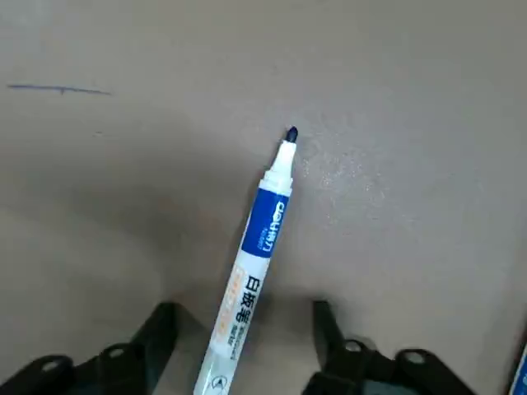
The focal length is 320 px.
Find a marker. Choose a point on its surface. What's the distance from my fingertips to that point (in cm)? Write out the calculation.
Where the fingertips would meet: at (247, 310), depth: about 15.6 cm
Marker: at (264, 222), depth: about 13.7 cm
Forward = object depth - fingertip depth = 13.7 - 15.6 = -1.9 cm
Right of the fingertips: about 0.9 cm
Down from the fingertips: about -4.4 cm
Distance = sqrt(forward^2 + right^2 + down^2) = sqrt((-1.9)^2 + 0.9^2 + (-4.4)^2) = 4.9 cm
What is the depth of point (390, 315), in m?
0.154
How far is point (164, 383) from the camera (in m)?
0.150
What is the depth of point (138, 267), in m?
0.147
